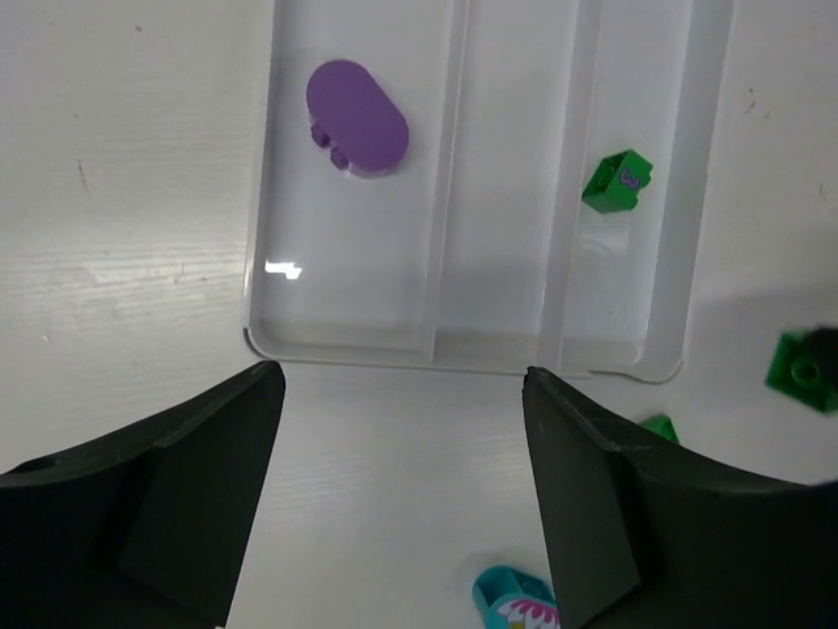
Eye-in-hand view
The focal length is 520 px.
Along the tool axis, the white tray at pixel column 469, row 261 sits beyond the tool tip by 15.4 cm.
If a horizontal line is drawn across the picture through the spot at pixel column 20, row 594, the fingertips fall above it.
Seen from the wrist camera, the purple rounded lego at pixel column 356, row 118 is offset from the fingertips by 2.9 cm to the left.
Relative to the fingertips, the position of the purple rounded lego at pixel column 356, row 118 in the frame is higher.
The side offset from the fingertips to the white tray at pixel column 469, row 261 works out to 3.7 cm to the right.
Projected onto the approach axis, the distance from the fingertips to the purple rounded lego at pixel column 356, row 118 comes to 17.5 cm.
